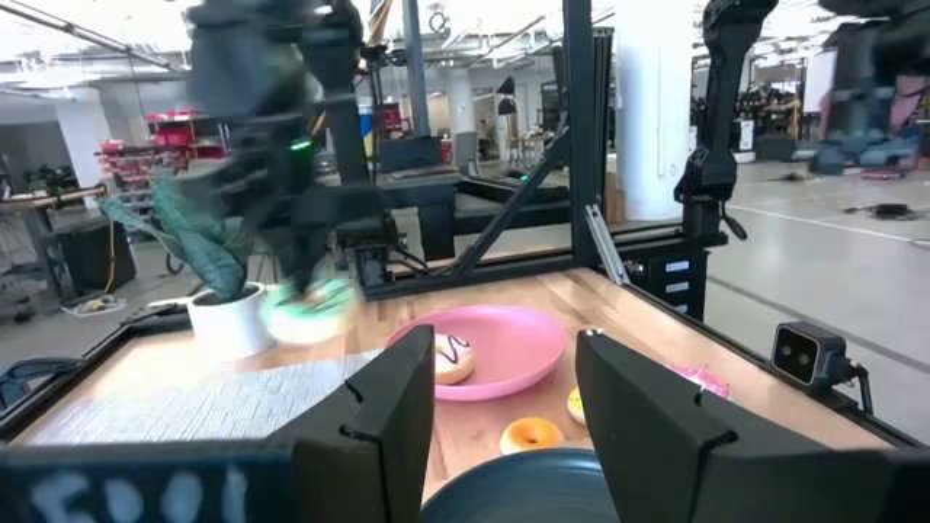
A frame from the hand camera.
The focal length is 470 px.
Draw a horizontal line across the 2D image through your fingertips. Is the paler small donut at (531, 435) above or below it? In the 2D image, the paler small donut at (531, 435) is below the fingertips.
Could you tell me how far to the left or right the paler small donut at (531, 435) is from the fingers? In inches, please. Lining my fingers up with the paler small donut at (531, 435) takes a sideways move of 1.5 inches to the right.
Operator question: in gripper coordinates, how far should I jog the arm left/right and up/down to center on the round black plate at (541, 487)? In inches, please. To center the round black plate at (541, 487) on the tool axis, the gripper moves 1.4 inches to the right and 7.1 inches down.
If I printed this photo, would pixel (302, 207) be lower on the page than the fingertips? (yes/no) No.
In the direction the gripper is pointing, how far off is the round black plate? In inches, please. The approach depth from the fingertips to the round black plate is about 5.4 inches.
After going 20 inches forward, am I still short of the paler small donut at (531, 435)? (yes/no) No
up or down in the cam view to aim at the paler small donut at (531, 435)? For pointing at the paler small donut at (531, 435), the required shift in the wrist image is down.
